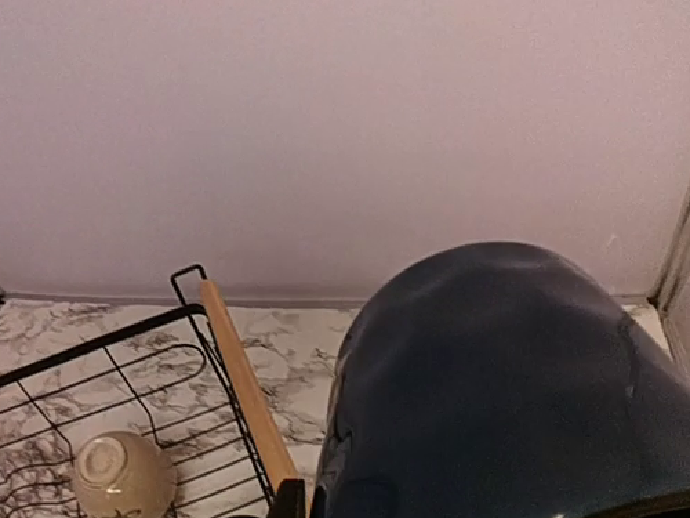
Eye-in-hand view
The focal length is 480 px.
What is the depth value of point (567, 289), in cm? 9.0 cm
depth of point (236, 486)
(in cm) 46.2 cm
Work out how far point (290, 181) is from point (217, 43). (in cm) 18.3 cm
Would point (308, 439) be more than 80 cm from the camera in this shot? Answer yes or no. No
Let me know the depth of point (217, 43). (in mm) 451 mm
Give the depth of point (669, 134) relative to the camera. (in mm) 445 mm
